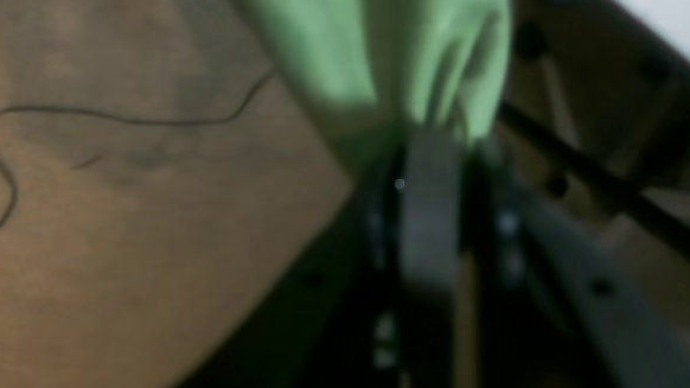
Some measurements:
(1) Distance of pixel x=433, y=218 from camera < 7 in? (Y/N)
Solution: Y
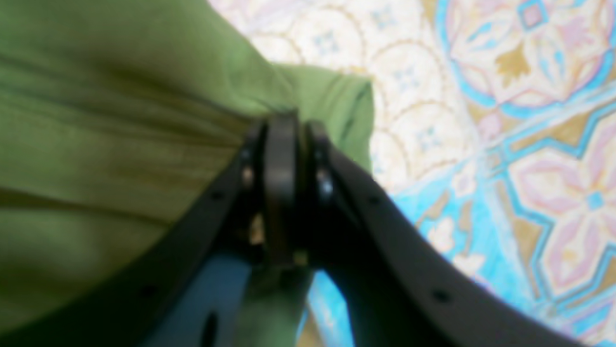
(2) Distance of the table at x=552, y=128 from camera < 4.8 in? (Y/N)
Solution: N
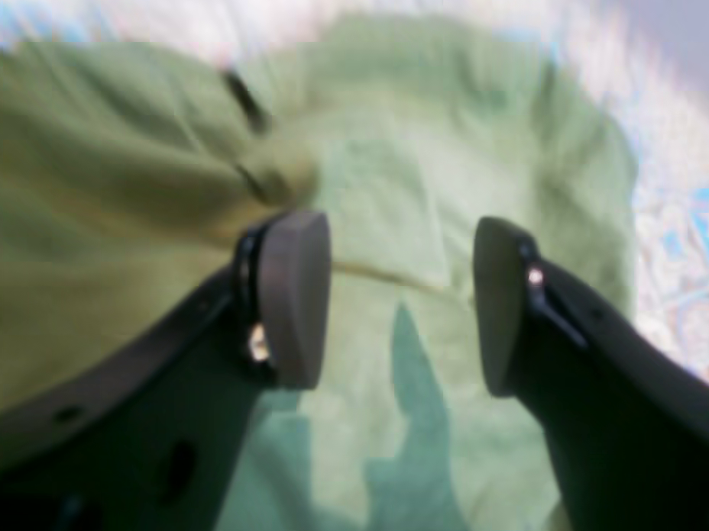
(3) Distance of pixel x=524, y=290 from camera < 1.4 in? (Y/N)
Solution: N
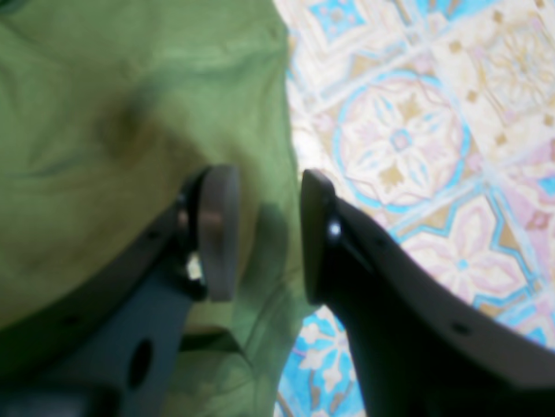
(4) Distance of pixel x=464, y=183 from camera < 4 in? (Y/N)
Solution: N
